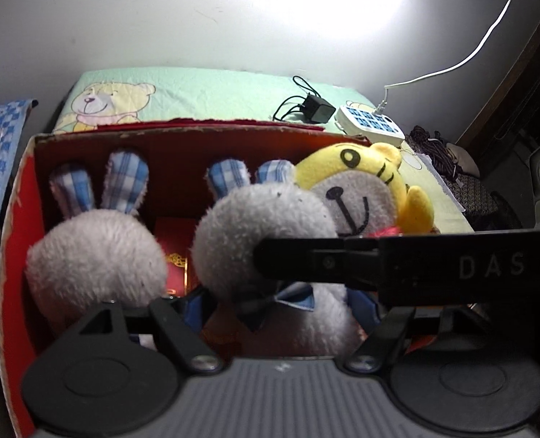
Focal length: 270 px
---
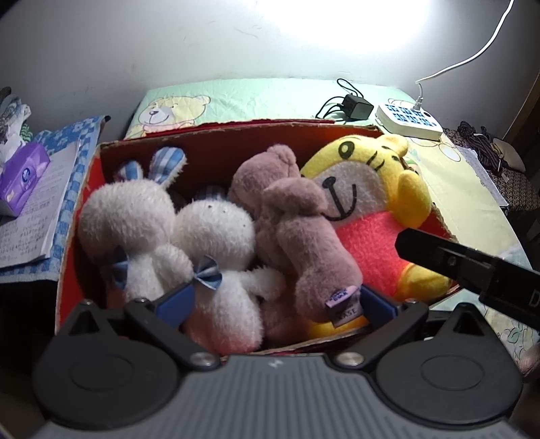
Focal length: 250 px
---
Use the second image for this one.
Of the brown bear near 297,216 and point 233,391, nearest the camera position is point 233,391.
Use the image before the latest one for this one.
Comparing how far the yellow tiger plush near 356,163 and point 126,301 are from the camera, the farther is the yellow tiger plush near 356,163.
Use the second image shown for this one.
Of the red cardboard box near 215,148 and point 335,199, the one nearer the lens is point 335,199.
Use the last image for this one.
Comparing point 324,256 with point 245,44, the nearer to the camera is point 324,256.
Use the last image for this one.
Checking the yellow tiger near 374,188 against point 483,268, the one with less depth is point 483,268.
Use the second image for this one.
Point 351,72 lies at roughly 0.61 m from the camera.
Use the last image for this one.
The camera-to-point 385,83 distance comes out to 0.65 m.
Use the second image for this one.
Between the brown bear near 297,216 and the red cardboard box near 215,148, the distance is 0.12 m.
